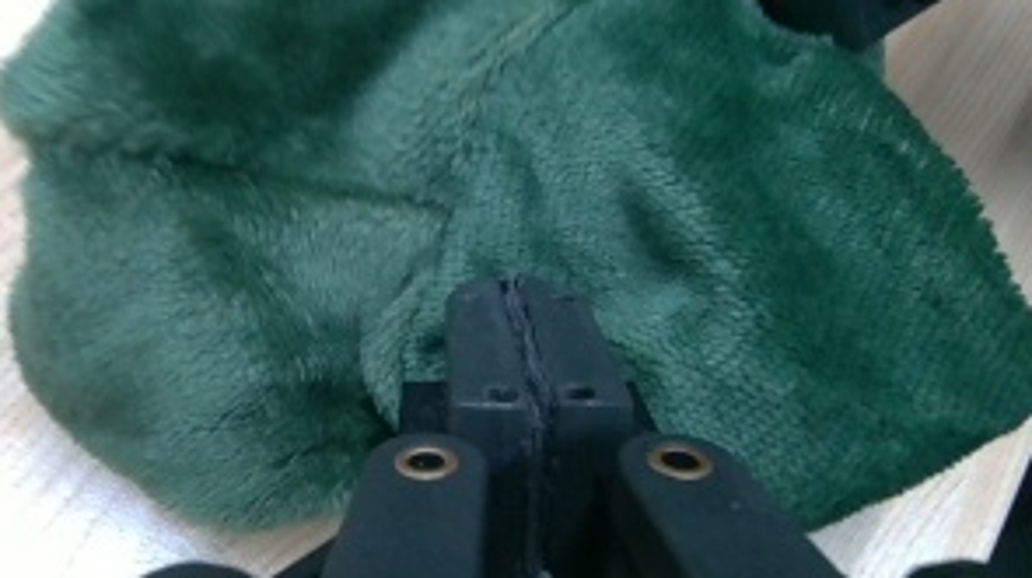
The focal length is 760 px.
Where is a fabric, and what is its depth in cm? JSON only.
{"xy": [376, 89], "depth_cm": 12.5}
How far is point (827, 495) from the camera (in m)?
0.090
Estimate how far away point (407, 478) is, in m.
0.069
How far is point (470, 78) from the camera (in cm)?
12.3
